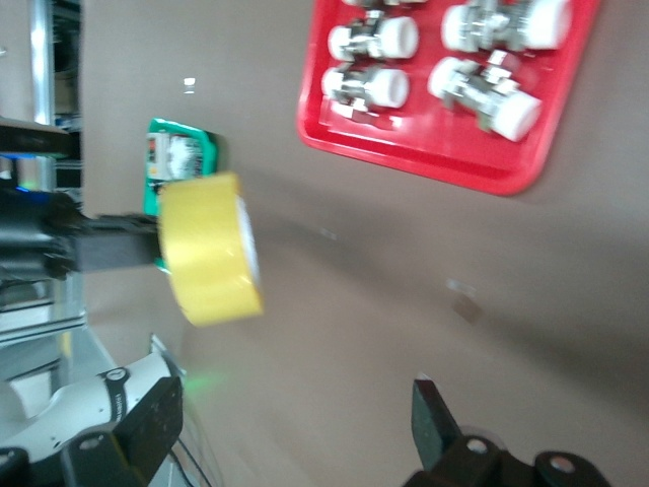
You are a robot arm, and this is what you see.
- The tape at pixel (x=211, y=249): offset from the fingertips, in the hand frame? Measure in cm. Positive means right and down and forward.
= -7.3, -4.2, 13.0
